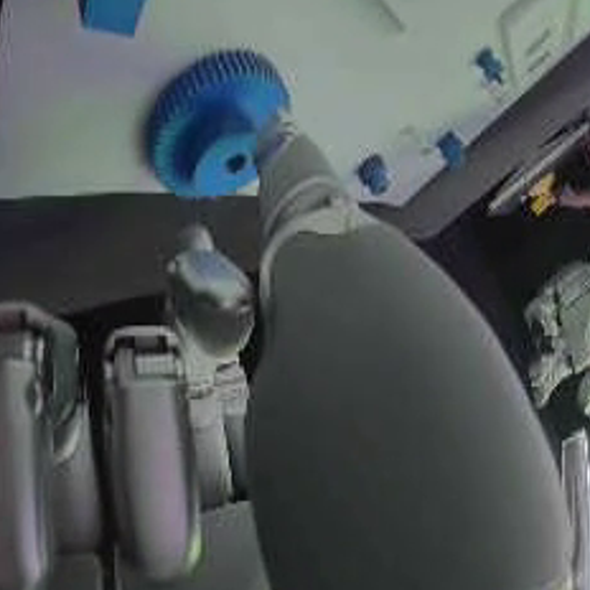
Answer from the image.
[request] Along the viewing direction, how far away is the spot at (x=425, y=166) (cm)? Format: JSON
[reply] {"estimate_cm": 33.0}
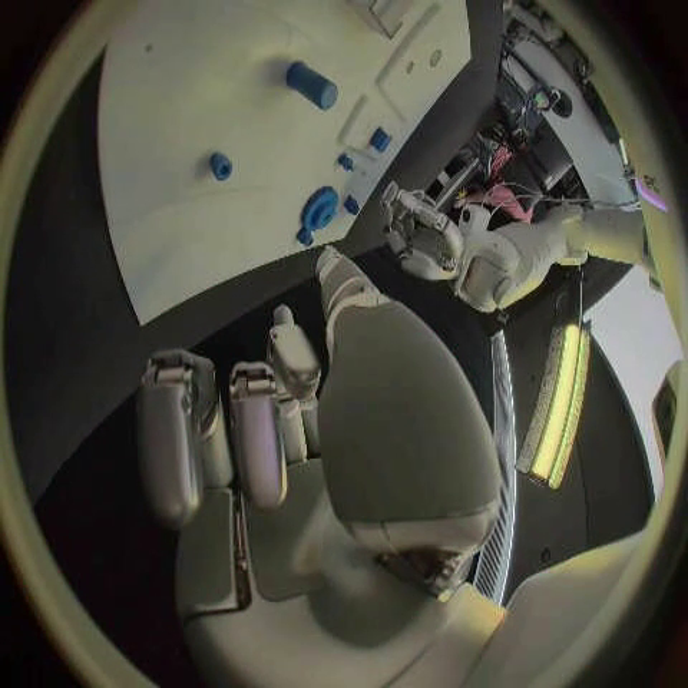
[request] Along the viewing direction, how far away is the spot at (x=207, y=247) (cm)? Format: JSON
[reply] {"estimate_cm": 15.4}
